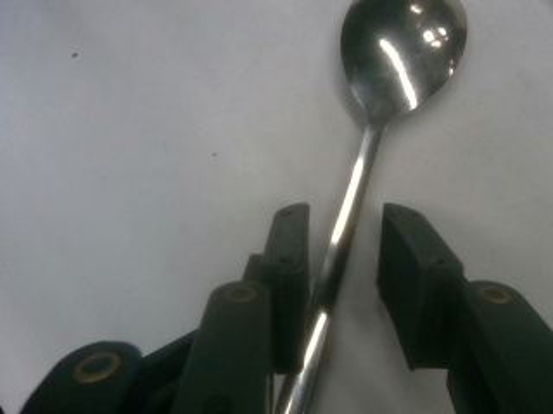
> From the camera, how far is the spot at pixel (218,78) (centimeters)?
12.5 cm.
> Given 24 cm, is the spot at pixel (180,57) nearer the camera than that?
Yes.
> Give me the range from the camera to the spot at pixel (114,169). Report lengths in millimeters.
127 mm.
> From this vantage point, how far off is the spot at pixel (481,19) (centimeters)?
11.2 cm.
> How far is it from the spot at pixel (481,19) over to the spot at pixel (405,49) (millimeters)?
28 mm.
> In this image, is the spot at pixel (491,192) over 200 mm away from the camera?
No.
